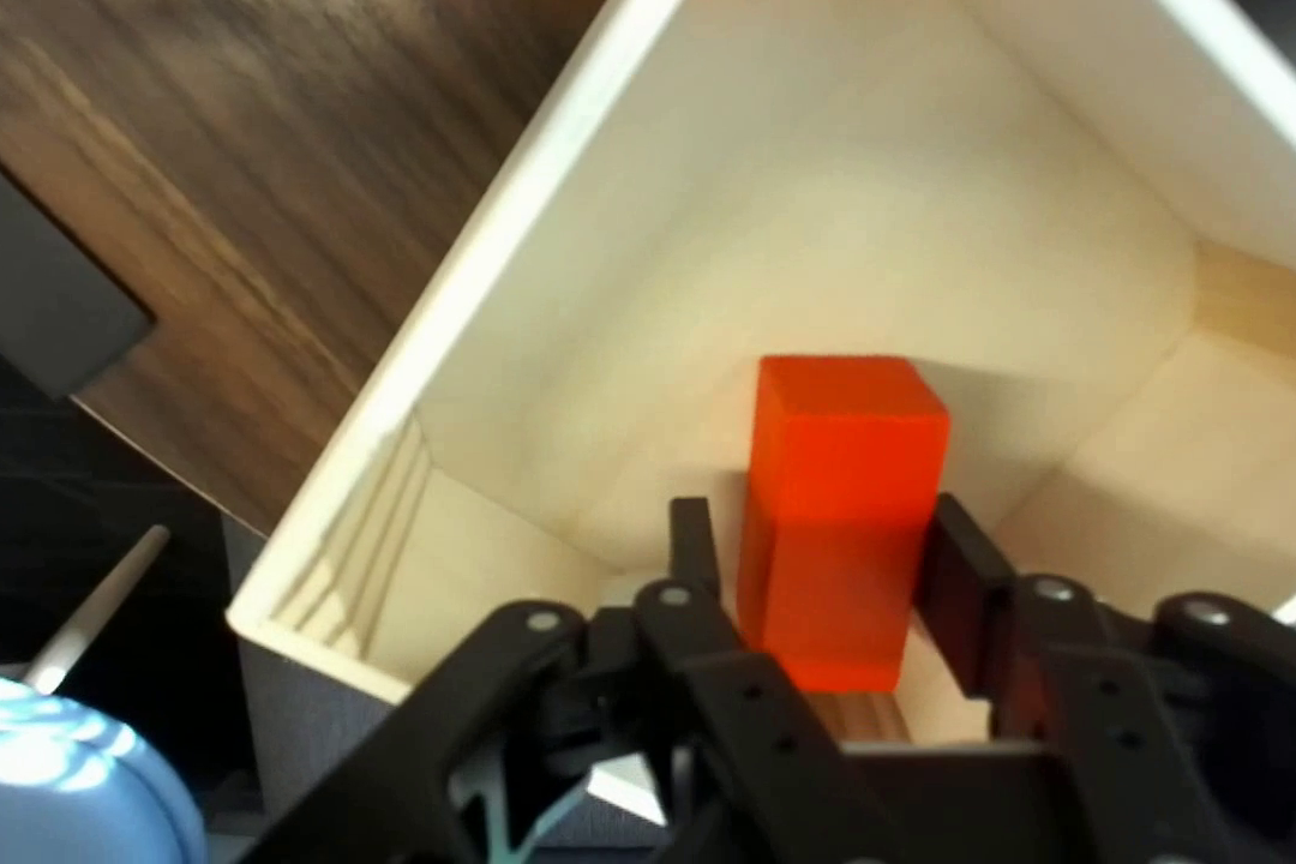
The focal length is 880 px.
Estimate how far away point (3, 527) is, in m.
1.292
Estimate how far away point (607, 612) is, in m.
0.129
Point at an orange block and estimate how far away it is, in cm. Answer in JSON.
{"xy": [850, 430], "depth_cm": 14.2}
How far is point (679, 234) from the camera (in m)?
0.158
